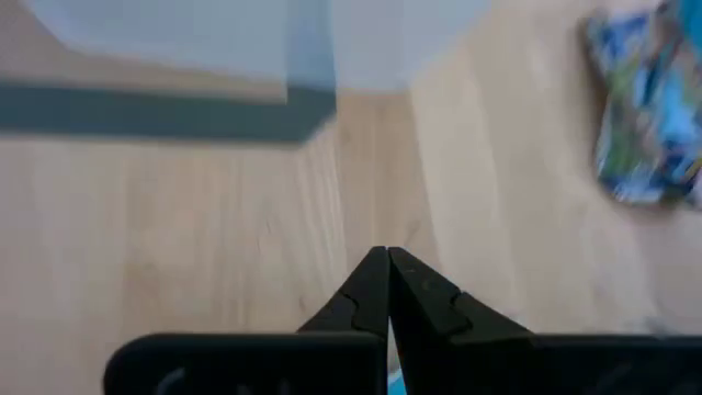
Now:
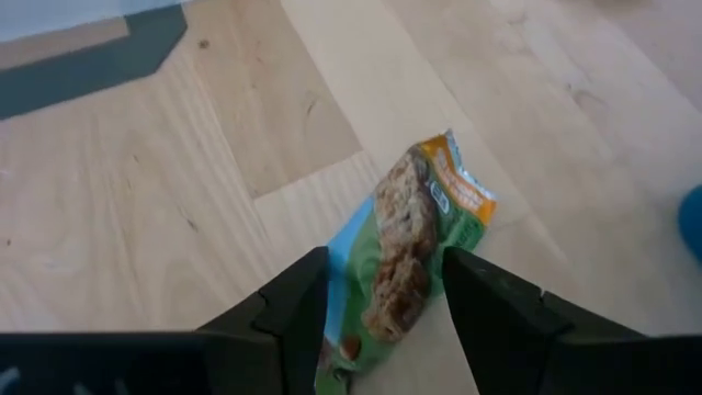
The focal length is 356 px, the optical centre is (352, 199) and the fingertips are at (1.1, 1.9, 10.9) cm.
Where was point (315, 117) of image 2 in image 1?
[415, 243]
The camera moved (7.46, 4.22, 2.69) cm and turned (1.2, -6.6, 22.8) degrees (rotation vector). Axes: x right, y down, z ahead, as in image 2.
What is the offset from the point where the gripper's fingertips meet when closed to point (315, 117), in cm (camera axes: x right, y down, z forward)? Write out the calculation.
Match in image 1: (415, 243)
Lens distortion: small
Corrected for the turn = (415, 243) rotated by (-1.2, 6.6, -22.8) degrees = (472, 215)
Shift in x = 472 − 315 = 157 px
Pixels from centre = 472 − 352 = 120 px
Depth = (focal length × move right − pixels from centre × move ahead) ÷ shift = (356 × 7.46 − 120 × 2.69) ÷ 157 = (2655.76 − 322.8) ÷ 157 = 2332.96 ÷ 157 = 14.9 cm
Right of the camera = (x − centre x) × depth ÷ focal length = (315 − 352) × 14.9 ÷ 356 = -1.5 cm
Down from the camera = (y − centre y) × depth ÷ focal length = (117 − 199) × 14.9 ÷ 356 = -3.4 cm
From the fingertips = (right, down, depth) − fingertips = (-1.5, -3.4, 14.9) − (1.1, 1.9, 10.9) = (-2.6, -5.3, 4.0) cm
Would closing now pinch that exact spot? no
